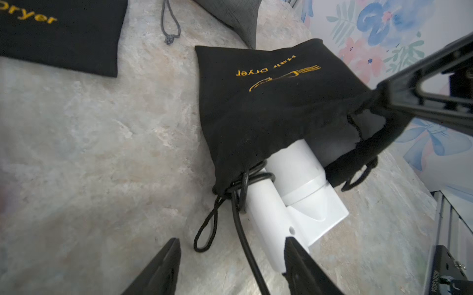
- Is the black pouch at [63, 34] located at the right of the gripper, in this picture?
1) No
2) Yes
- 1)
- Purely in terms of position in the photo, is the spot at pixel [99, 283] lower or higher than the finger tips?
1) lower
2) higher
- 1)
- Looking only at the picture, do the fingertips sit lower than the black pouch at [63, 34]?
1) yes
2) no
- 1)
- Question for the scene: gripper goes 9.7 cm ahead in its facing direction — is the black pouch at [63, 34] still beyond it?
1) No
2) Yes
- 2)
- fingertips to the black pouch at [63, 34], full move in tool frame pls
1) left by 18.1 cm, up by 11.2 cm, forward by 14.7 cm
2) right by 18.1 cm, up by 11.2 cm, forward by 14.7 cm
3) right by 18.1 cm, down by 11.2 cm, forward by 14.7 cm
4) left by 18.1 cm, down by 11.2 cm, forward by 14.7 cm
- 1)
